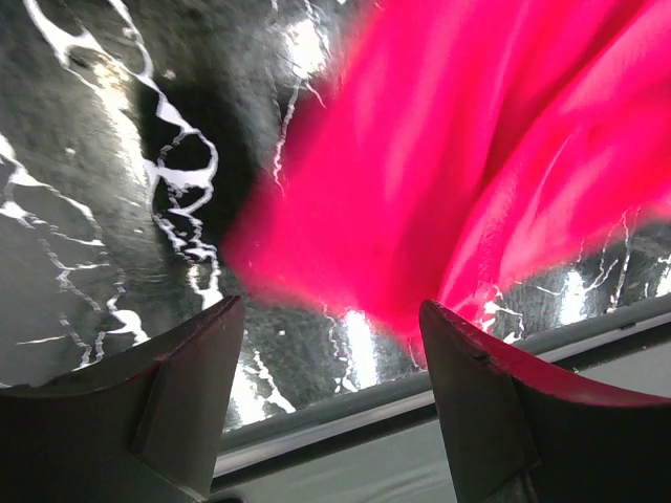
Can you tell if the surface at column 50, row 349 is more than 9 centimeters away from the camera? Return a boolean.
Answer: true
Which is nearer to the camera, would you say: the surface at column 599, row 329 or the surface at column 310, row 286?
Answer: surface at column 310, row 286
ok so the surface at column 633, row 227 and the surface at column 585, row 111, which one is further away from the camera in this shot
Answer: surface at column 633, row 227
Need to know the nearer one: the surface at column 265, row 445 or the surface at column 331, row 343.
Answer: surface at column 331, row 343
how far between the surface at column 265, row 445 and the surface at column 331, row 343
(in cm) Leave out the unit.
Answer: 7.9
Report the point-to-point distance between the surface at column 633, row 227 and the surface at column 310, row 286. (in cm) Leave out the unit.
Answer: 16.9
